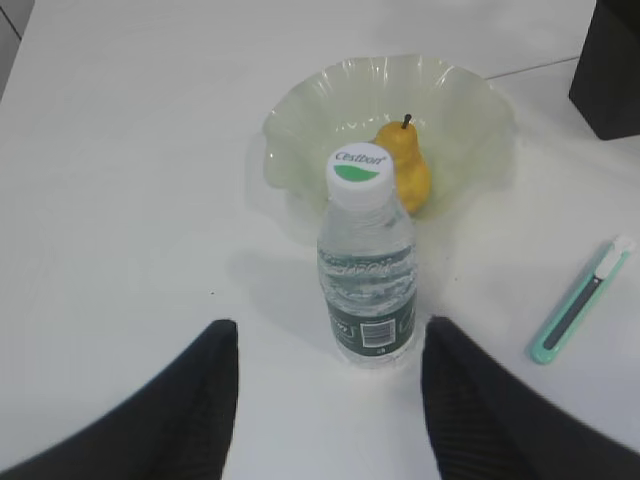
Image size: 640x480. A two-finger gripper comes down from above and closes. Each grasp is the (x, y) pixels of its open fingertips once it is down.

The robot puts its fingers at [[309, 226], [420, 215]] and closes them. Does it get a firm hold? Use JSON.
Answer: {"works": true}

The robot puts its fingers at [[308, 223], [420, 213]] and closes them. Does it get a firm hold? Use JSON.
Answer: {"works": true}

